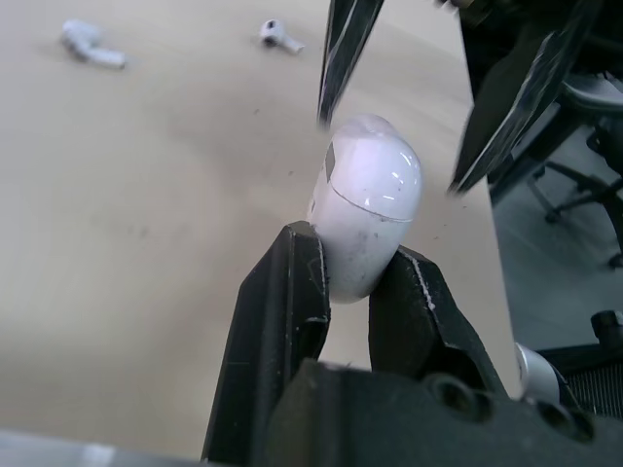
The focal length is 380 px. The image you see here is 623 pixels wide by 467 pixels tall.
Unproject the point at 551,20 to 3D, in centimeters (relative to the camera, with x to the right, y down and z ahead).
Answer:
(6.7, -6.0, 10.6)

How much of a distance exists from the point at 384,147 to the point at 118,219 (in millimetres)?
109

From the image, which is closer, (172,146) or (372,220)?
(372,220)

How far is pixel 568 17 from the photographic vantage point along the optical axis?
0.105 meters

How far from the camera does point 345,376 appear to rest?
4.9 centimetres

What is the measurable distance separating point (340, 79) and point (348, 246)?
2.14 inches

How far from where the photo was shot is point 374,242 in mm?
78

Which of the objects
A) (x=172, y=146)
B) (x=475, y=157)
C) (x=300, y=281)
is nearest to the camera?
(x=300, y=281)

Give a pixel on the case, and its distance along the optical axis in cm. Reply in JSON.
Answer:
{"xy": [366, 209], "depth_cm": 7.5}

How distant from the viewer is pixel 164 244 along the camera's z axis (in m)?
0.139

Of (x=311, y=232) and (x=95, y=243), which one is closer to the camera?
(x=311, y=232)

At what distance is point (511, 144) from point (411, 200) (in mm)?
51

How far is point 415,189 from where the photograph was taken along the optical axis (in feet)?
0.254

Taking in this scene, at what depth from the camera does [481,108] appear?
11.3 centimetres

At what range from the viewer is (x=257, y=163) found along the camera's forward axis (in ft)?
0.578

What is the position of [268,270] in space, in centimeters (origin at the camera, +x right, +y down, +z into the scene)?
(-0.8, 0.7, 7.1)

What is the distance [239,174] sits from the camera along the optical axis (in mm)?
169

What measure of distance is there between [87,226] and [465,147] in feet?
0.431
